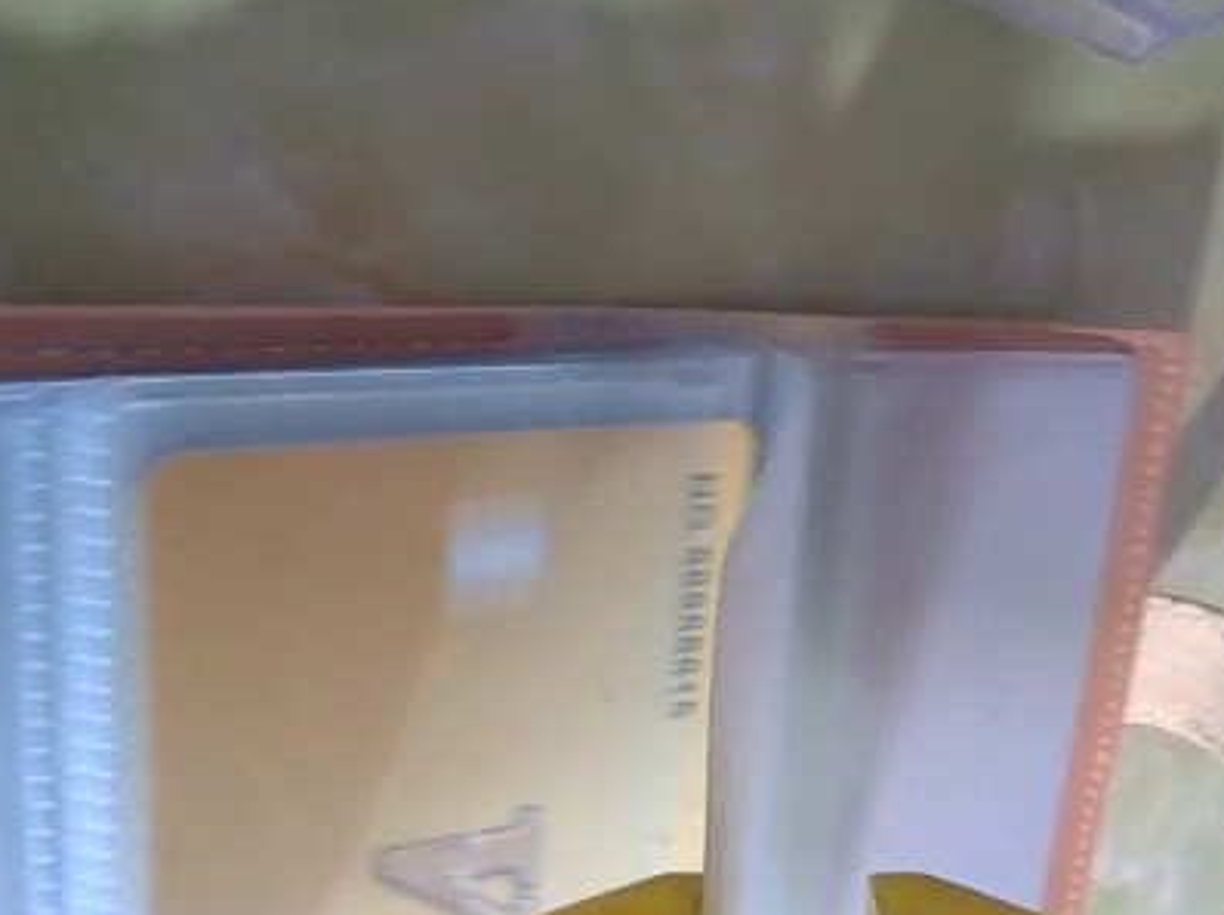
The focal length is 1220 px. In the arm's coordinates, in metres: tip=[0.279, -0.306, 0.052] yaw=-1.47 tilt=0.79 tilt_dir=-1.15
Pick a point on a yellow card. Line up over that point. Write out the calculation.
Yellow card: pixel (411, 670)
Spot straight below the gripper: (607, 743)
Gap right in the picture ≈ -0.018 m
Gap up in the picture ≈ 0.013 m
Picture right, in the arm's axes = (cos(yaw), sin(yaw)) = (cos(-1.47), sin(-1.47)) = (0.101, -0.995)
Picture up, in the arm's axes = (-sin(yaw), cos(yaw)) = (0.995, 0.101)
Move = gap right · picture right + gap up · picture up = -0.018 · (0.101, -0.995) + 0.013 · (0.995, 0.101) = (0.011, 0.019) m
Goal = tip + move = (0.279, -0.306) + (0.011, 0.019) = (0.290, -0.287) m
Distance to move = √(0.011² + 0.019²) = 0.022 m
Lined up before the move (within 0.02 m)? 0.022 ≥ 0.02, so no
